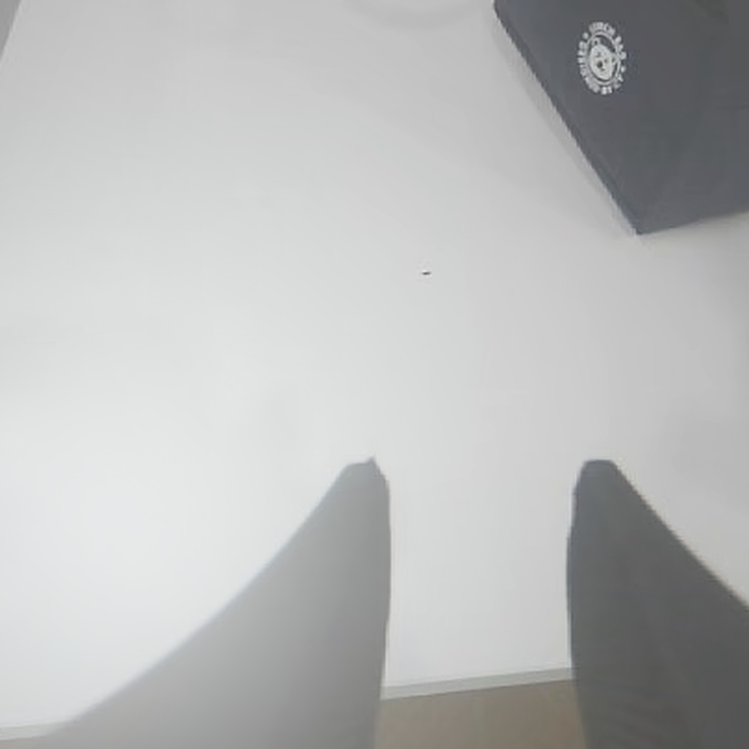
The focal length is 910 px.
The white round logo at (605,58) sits fourteen inches from the gripper's fingertips.
